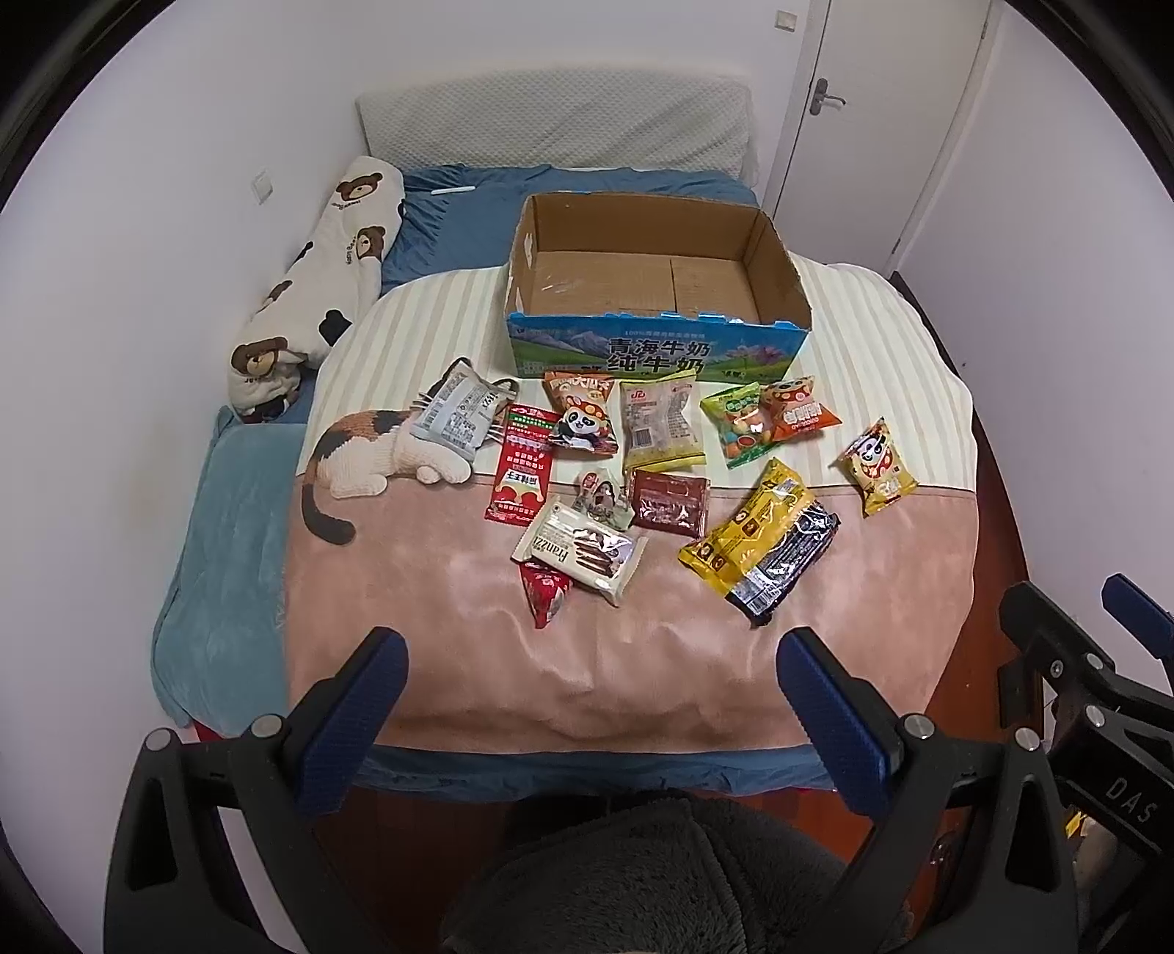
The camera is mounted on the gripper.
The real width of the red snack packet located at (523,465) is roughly 0.05 meters.
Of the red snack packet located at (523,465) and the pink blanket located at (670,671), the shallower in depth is the pink blanket.
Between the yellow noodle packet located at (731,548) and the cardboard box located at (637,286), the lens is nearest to the yellow noodle packet.
